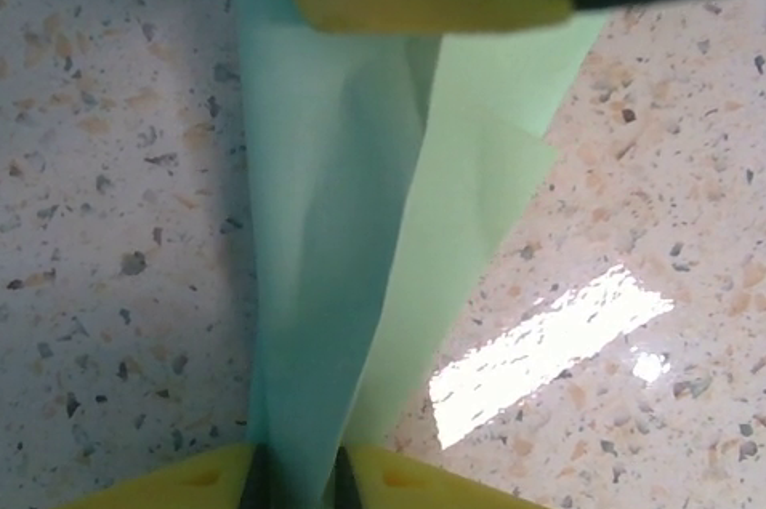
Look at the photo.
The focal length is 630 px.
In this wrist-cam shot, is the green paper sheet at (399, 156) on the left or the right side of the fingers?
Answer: right
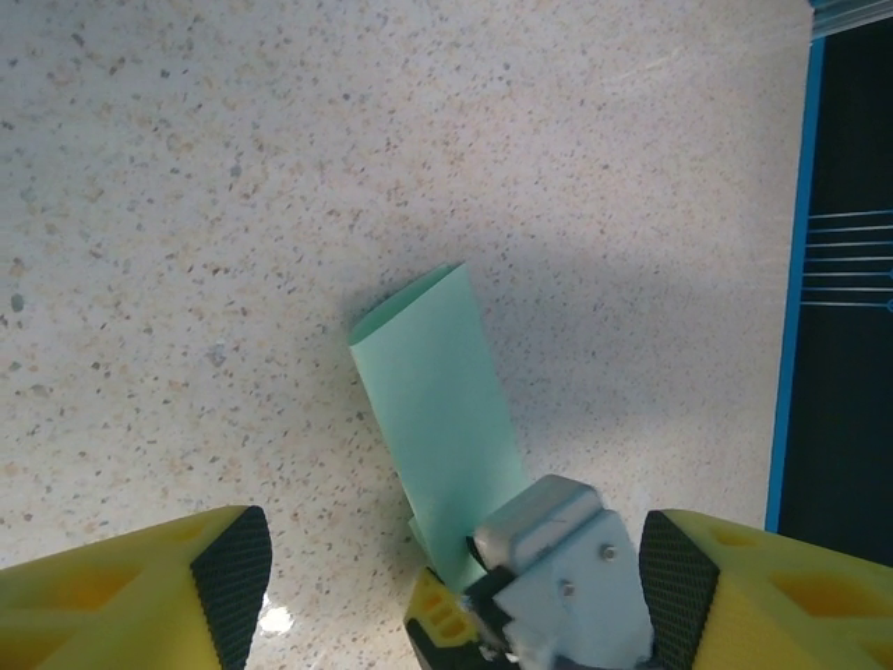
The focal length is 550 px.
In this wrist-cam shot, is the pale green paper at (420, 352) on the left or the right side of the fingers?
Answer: left
